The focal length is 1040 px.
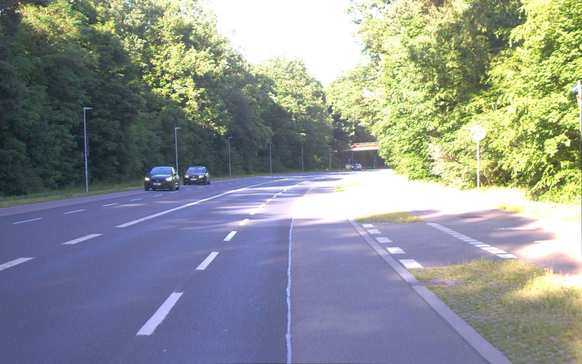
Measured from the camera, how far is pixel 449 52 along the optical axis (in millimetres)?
54330

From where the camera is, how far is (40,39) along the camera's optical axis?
68.9 meters

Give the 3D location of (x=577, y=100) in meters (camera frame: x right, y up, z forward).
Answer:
(8.42, 2.24, 30.30)

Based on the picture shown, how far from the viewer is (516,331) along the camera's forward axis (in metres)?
9.66

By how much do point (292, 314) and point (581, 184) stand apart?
76.2ft

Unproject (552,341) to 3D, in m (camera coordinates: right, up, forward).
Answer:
(2.29, -1.41, 9.05)

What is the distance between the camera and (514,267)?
49.9 feet

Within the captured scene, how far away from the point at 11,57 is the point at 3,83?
3.51 metres

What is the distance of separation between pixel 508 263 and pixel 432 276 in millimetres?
1857

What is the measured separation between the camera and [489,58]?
49.7 meters

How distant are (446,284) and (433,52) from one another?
38735 mm

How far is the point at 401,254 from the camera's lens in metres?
18.2

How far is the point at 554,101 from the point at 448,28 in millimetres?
21937

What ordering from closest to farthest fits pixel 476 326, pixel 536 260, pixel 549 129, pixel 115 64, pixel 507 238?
pixel 476 326, pixel 536 260, pixel 507 238, pixel 549 129, pixel 115 64

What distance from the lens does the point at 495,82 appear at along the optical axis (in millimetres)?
56310

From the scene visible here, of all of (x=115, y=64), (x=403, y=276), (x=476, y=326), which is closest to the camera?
(x=476, y=326)

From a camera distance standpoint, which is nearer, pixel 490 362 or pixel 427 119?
pixel 490 362

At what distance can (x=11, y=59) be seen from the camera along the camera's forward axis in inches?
2004

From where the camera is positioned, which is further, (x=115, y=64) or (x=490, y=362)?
(x=115, y=64)

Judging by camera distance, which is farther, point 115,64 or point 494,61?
point 115,64

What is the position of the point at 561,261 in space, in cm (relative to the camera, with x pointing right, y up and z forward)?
(421, -128, 1608)

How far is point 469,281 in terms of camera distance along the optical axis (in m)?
13.9

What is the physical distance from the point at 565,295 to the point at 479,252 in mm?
6188
